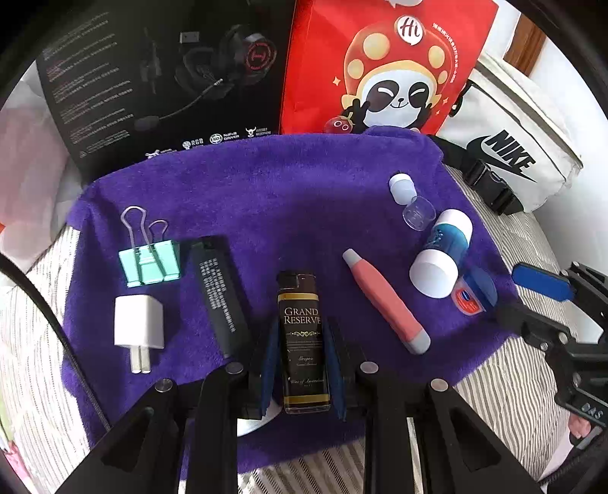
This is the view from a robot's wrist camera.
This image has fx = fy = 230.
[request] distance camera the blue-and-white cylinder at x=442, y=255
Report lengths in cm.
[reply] approximately 13.9 centimetres
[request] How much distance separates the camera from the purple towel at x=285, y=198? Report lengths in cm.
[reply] approximately 18.1 centimetres
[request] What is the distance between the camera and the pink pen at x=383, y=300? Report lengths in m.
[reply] approximately 0.144 metres
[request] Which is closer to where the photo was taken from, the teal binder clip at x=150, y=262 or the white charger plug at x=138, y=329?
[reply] the white charger plug
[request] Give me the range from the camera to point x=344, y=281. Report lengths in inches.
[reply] approximately 6.2 inches
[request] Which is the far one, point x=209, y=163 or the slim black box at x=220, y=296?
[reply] point x=209, y=163
